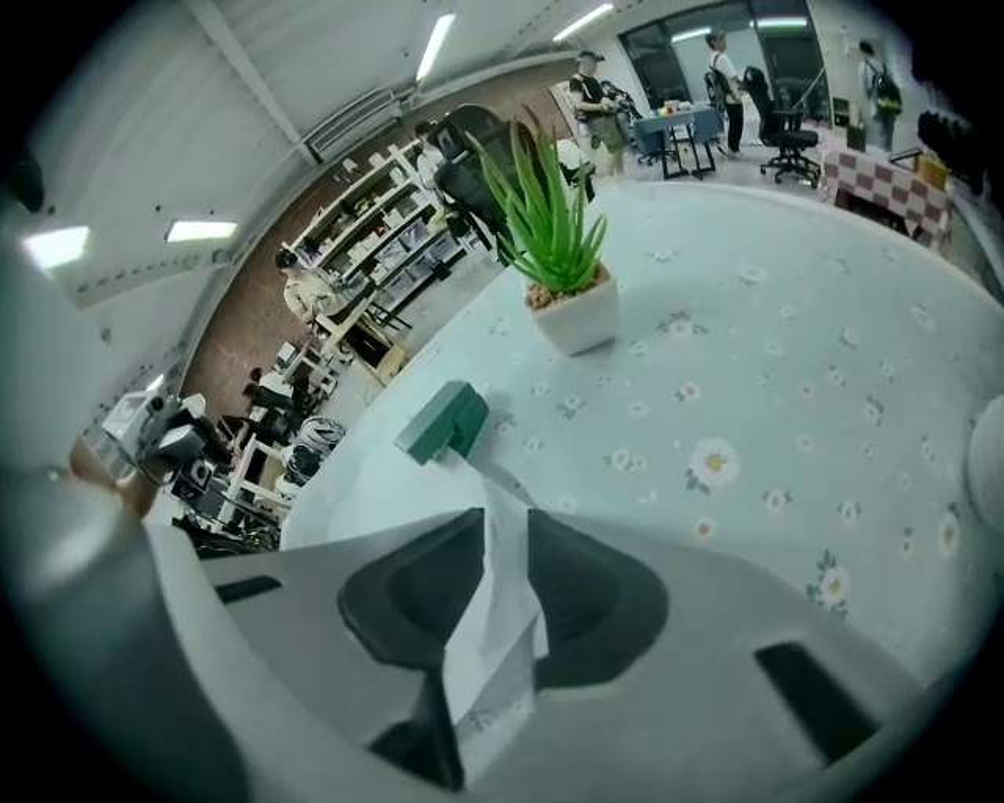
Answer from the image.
Input: how long is the thing, the stapler
Output: 5.9 centimetres
Input: The stapler: how wide?
Output: 4.1 centimetres
